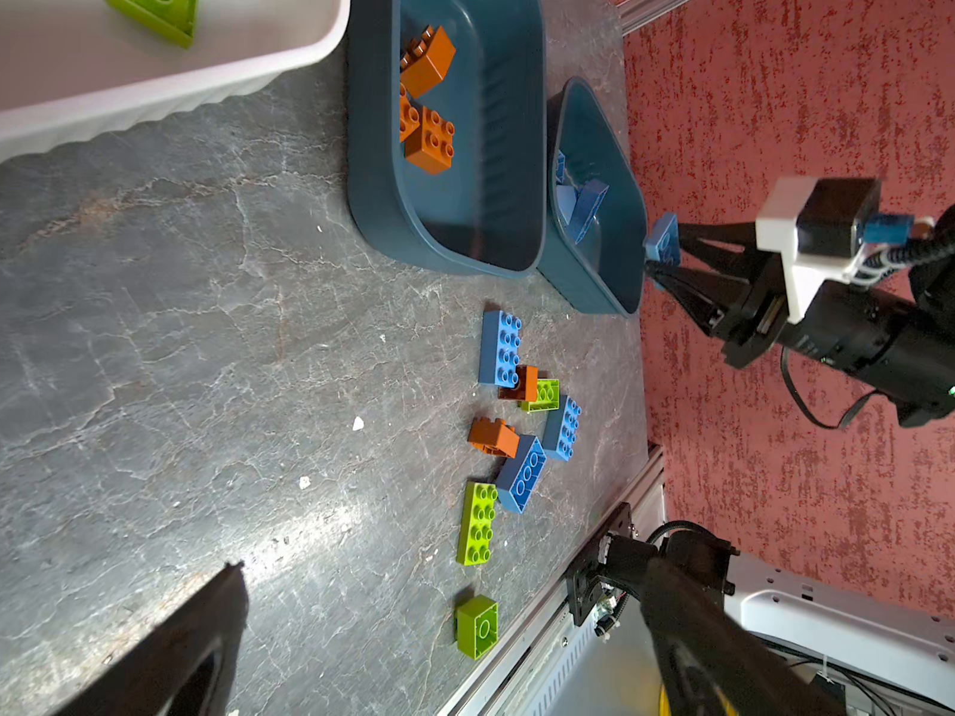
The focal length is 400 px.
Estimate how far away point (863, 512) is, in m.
0.612
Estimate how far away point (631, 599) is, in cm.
64.2
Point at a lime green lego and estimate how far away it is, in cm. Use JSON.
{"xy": [478, 610], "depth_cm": 33.9}
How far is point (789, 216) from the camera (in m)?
0.224
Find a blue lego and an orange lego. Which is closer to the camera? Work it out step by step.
Blue lego: pixel (518, 473), depth ≈ 37.8 cm
Orange lego: pixel (427, 61), depth ≈ 28.1 cm
Comparison: 28.1 < 37.8
Answer: orange lego
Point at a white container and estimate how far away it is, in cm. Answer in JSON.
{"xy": [2, 78], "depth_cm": 15.4}
